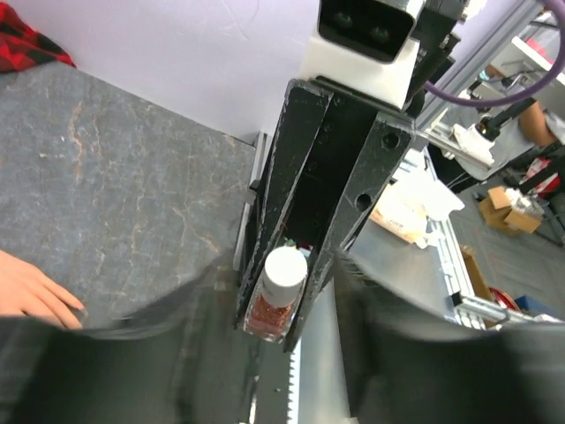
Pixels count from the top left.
Give the depth of the bottle @ <275, 296> relative to the camera. [cm] Round it.
=> Close to 13 cm.
Estimate how far the bottle @ <275, 296> lies from the point at <524, 48> in the physical scene. [cm] Round it.
=> About 90 cm, straight-line.
Tell me the distance between the camera and the point at <402, 212>. [cm] Round it.
=> Approximately 78 cm.
For this photo, is the point at <527, 162> or the point at <201, 405> closer to the camera?
=> The point at <201, 405> is in front.
When you look at this photo, can you tell me which of the two, the point at <433, 330> or the point at <524, 48>, is positioned farther away from the camera that took it?
=> The point at <524, 48> is the farther one.
Give me the direct distance from the point at <201, 405> to the point at <527, 162>. [cm] Round it.
=> ~462 cm
Next, the distance between the point at <433, 330> and the point at <402, 212>. [cm] Round it.
=> My estimate is 75 cm.
Distance of the point at <491, 180> from the lens, in cm? Round it.
=> 339 cm, roughly.
